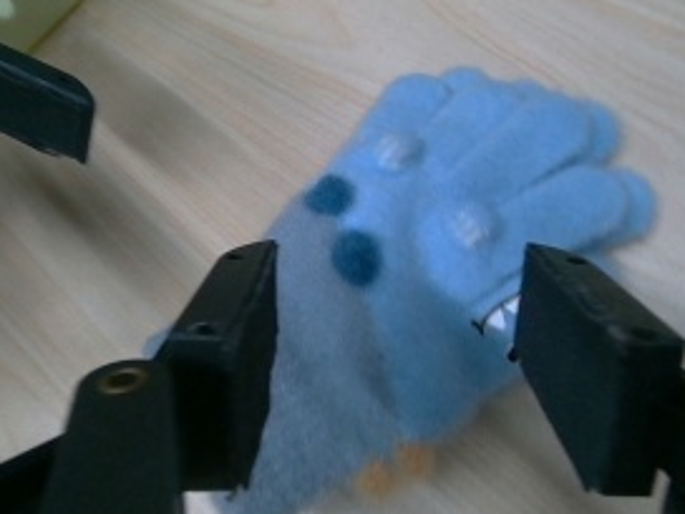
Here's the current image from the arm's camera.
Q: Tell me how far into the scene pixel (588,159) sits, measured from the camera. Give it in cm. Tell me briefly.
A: The picture puts pixel (588,159) at a depth of 14.8 cm.
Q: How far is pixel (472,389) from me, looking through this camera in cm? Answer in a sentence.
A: The estimated depth of pixel (472,389) from the camera is 13.7 cm.
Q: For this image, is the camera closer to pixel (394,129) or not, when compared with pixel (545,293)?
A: Nope
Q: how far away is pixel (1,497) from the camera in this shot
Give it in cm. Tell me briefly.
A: The depth of pixel (1,497) is 6.2 cm.
